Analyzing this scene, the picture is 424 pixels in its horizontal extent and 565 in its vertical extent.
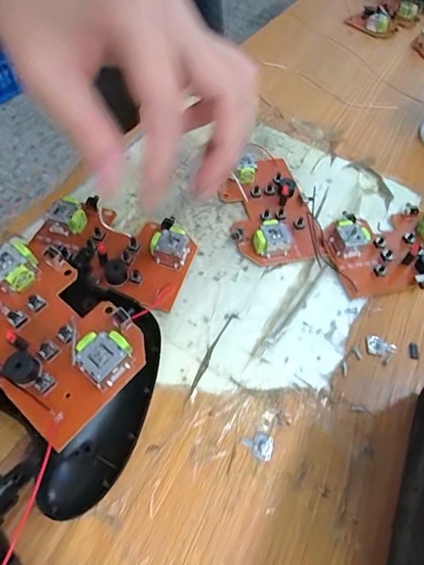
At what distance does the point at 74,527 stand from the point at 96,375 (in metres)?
0.059

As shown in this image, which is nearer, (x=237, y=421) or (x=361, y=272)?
(x=237, y=421)

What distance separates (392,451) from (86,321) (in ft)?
0.508

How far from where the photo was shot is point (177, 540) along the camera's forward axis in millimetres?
172

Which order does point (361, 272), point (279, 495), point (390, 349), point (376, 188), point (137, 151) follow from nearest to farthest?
point (137, 151) < point (279, 495) < point (390, 349) < point (361, 272) < point (376, 188)

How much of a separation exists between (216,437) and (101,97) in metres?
0.153

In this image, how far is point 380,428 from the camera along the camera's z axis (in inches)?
7.81

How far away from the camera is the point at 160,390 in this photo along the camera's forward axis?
202 mm

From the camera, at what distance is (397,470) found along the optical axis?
18.9 centimetres

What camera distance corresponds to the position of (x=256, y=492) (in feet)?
0.593

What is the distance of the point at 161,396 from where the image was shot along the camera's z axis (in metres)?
0.200

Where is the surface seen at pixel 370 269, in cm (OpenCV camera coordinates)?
(9.7, -0.8, 24.4)

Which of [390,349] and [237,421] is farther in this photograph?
[390,349]

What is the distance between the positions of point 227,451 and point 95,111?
15.5 cm

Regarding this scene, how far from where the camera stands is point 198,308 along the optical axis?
228mm

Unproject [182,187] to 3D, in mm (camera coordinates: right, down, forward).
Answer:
(-20, -66, 279)

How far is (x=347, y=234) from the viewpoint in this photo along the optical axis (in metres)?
0.241

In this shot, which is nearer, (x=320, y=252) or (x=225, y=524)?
(x=225, y=524)

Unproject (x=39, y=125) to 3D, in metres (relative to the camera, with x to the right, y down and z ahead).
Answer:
(-0.626, -0.574, 1.491)

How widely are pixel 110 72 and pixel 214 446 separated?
16.2 centimetres

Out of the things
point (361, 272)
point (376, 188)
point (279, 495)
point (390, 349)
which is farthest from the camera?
point (376, 188)

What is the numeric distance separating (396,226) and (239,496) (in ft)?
0.627

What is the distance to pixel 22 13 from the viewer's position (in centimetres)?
15.6
